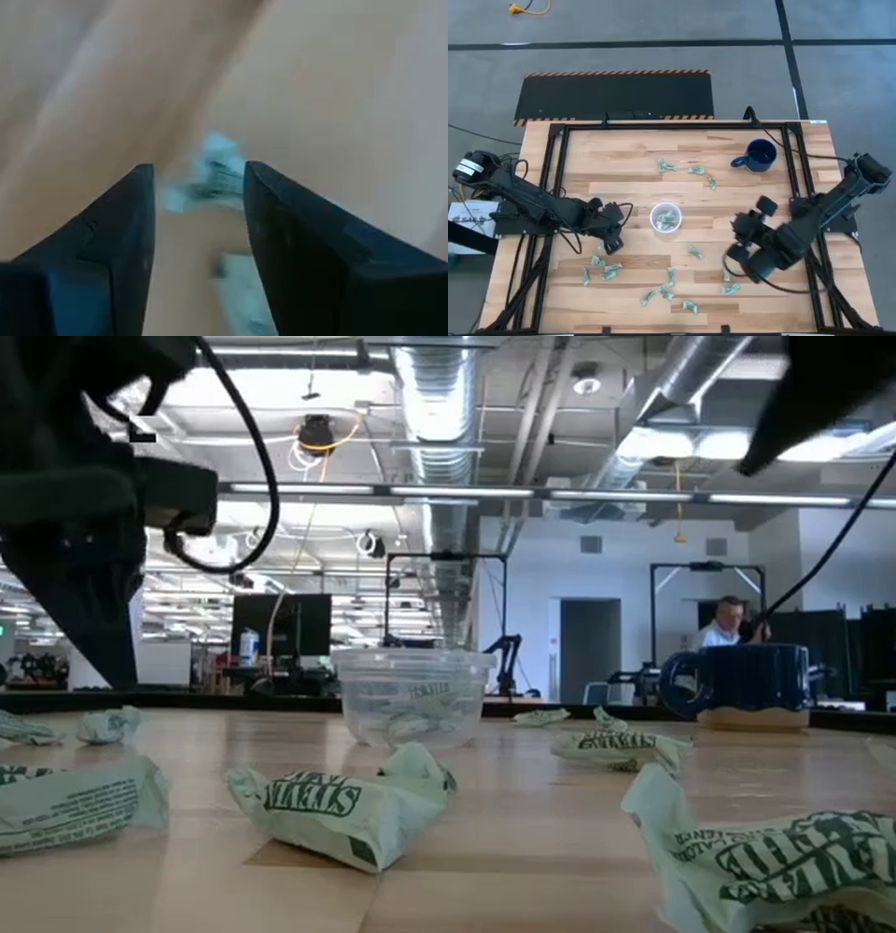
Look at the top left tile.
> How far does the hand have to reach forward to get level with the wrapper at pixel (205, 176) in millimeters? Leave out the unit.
26
